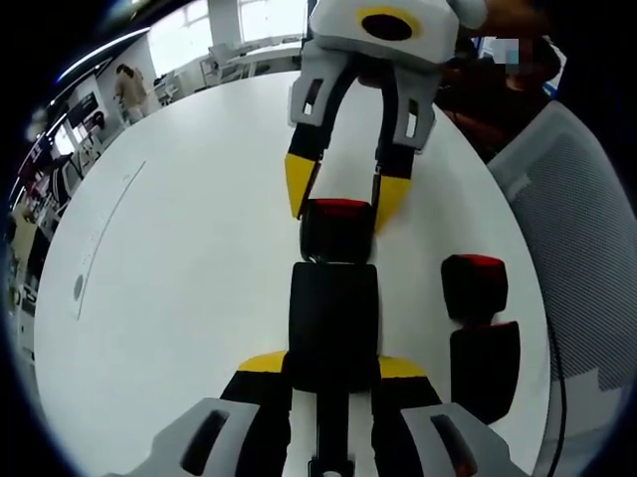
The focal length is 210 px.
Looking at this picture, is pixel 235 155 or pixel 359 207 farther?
pixel 235 155

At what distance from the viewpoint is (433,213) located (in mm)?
177

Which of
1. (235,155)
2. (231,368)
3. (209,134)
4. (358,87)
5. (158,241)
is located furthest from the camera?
(358,87)

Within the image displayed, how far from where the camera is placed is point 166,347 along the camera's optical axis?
0.390 feet

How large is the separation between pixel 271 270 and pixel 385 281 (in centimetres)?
8.4

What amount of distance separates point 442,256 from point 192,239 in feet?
0.72

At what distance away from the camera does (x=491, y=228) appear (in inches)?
6.74

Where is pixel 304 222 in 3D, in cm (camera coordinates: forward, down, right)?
(14.6, -2.2, -1.7)

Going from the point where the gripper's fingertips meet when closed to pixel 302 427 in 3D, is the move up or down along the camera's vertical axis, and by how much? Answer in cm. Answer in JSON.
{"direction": "down", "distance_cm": 5.3}

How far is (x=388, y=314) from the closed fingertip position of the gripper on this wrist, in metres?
0.05

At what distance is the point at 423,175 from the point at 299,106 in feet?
0.49

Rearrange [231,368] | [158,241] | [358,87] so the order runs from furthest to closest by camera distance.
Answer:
1. [358,87]
2. [158,241]
3. [231,368]

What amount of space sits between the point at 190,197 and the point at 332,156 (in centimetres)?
16.3

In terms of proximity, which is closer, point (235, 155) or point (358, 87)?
point (235, 155)

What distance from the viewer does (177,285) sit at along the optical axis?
0.14 m

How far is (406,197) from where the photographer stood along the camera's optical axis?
0.604 ft

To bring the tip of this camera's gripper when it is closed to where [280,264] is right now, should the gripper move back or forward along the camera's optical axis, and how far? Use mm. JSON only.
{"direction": "forward", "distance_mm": 37}

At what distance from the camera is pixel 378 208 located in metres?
0.15

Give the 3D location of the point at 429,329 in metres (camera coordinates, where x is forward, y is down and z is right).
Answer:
(0.129, 0.054, 0.071)

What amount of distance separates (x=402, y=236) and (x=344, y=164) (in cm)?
9.8

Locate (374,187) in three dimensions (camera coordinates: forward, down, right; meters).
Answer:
(0.149, -0.049, 0.035)

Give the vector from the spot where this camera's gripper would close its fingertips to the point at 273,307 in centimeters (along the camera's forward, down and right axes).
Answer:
(2.2, -2.1, -4.1)

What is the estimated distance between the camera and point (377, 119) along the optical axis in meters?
0.26

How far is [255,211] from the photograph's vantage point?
0.18m

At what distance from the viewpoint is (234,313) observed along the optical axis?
0.14 meters

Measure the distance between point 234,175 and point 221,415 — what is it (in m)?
0.22

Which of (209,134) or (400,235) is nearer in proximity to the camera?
(400,235)
